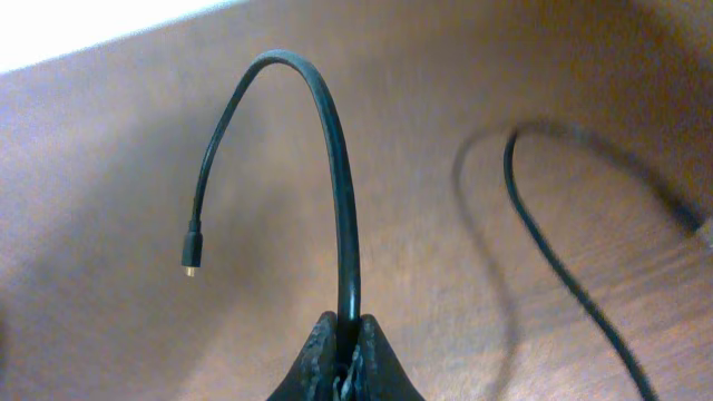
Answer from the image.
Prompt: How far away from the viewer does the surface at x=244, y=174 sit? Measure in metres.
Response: Depth: 0.296 m.

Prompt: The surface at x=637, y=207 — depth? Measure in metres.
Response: Estimated at 0.255 m.

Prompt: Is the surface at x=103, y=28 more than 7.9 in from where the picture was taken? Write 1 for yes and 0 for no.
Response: 1

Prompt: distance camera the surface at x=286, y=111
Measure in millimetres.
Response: 321 mm, roughly.

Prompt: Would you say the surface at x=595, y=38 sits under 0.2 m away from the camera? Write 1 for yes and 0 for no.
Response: 0

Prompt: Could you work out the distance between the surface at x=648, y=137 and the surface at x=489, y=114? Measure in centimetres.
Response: Just about 12.1 cm.

